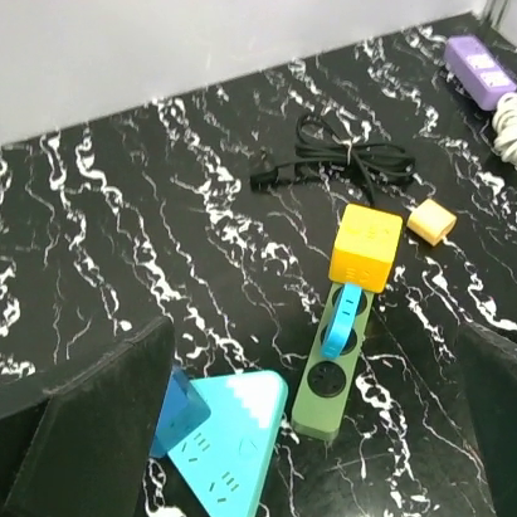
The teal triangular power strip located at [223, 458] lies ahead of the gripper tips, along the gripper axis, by 64 mm.
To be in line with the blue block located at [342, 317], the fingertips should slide 20 mm to the right.
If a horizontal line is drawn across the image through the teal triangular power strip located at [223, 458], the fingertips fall above it.
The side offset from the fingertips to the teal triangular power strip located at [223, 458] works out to 81 mm to the left.
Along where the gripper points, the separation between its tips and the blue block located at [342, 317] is 168 mm.
